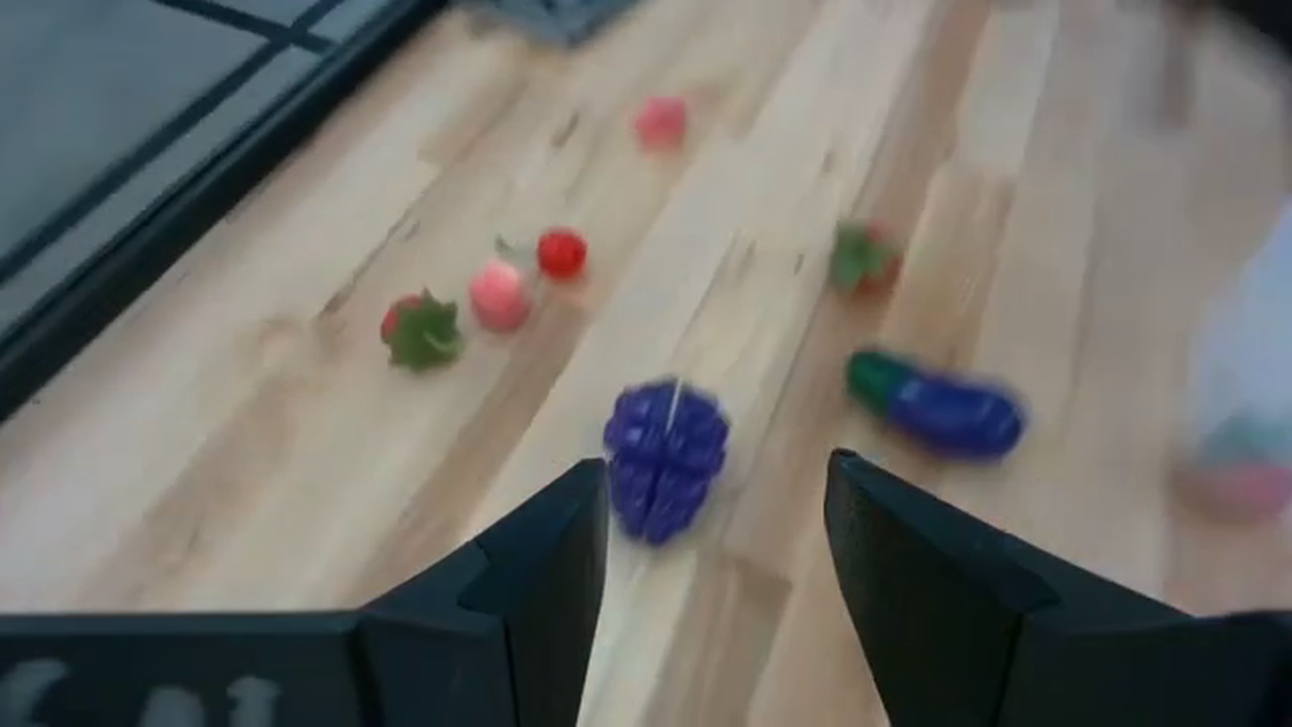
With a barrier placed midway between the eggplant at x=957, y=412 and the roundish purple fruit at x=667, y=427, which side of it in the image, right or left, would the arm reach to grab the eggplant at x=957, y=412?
right

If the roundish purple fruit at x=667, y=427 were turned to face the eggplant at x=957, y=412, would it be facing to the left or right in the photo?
right

